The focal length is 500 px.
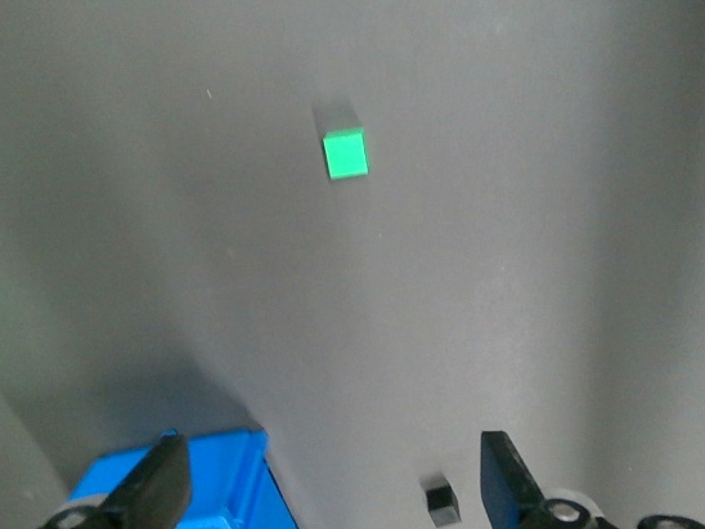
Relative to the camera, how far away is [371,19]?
0.43 m

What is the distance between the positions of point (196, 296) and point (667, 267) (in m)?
0.51

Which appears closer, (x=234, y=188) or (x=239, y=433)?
(x=234, y=188)

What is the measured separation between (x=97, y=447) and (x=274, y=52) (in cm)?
56.0

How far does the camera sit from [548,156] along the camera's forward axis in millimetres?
469

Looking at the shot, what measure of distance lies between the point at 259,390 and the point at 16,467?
0.39m

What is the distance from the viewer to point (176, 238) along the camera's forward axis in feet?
1.74

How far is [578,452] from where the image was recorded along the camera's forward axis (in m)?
0.62

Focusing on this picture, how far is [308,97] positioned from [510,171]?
20.3 cm

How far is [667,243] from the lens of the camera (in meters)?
0.50

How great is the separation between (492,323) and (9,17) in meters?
0.55

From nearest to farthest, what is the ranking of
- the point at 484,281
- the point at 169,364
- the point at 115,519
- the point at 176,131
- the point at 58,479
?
the point at 115,519
the point at 176,131
the point at 484,281
the point at 169,364
the point at 58,479

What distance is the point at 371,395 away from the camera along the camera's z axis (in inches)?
23.78

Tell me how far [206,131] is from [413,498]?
0.54 metres

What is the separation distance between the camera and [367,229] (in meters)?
0.51

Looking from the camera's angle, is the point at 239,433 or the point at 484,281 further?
the point at 239,433

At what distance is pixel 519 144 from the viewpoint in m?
0.47

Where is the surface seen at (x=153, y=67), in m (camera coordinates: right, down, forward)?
(-0.180, -0.178, 0.459)

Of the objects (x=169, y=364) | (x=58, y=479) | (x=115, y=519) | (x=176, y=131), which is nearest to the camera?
(x=115, y=519)

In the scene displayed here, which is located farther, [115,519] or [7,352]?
[7,352]

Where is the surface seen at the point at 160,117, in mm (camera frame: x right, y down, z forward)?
(-181, -138, 478)

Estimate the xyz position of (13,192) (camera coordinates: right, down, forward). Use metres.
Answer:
(-0.347, -0.074, 0.519)

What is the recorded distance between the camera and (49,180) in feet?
1.68
